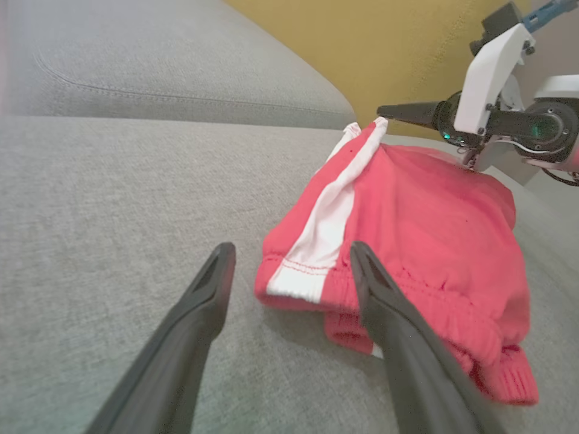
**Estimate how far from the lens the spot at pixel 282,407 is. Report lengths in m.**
0.108 m

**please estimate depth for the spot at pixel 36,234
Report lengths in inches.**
4.9 in

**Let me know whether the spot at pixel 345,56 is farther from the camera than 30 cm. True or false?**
true

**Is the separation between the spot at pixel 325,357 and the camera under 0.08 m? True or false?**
false

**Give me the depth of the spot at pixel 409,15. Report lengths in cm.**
54.8 cm

